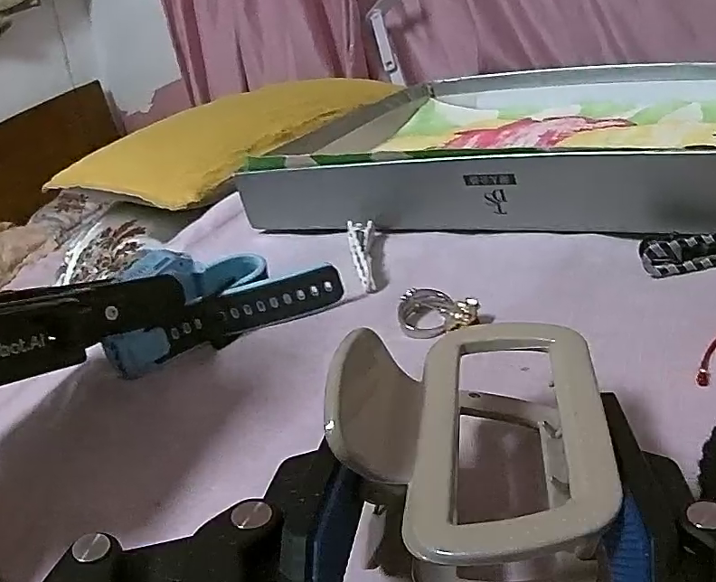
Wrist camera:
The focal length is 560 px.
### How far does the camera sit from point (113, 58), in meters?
2.350 m

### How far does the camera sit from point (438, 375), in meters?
0.117 m

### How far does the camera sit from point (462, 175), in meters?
0.228 m

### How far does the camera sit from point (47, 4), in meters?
2.130 m

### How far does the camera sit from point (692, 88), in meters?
0.348 m

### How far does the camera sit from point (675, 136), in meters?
0.284 m

